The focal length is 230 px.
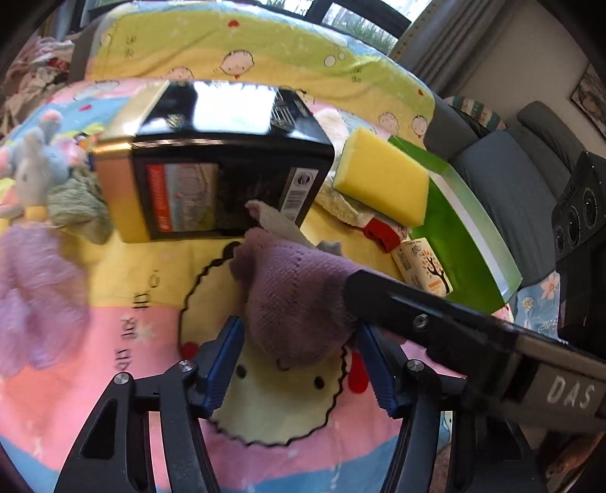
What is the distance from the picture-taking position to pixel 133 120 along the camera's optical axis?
0.092 metres

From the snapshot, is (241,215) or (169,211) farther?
(241,215)

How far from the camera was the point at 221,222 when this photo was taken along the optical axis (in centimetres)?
15.4

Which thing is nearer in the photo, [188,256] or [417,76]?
[188,256]

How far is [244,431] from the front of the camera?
0.108 meters

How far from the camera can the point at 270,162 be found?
123mm

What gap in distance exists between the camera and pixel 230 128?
0.110m

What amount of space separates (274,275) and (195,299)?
0.067 metres

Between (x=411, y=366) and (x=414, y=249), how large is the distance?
0.179m

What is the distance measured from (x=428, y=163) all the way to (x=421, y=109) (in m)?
0.367

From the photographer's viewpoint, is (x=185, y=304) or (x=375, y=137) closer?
(x=185, y=304)

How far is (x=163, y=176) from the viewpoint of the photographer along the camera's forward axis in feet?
0.351

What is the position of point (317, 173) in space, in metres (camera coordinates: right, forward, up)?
(0.010, 0.139, 0.054)

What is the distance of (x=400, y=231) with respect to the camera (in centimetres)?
21.9

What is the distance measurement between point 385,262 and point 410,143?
0.207 m

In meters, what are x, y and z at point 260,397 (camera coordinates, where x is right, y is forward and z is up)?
(-0.025, 0.125, -0.085)

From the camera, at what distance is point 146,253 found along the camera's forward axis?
0.146 meters

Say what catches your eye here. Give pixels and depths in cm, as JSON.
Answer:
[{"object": "black tin", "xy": [212, 159], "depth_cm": 11.0}]
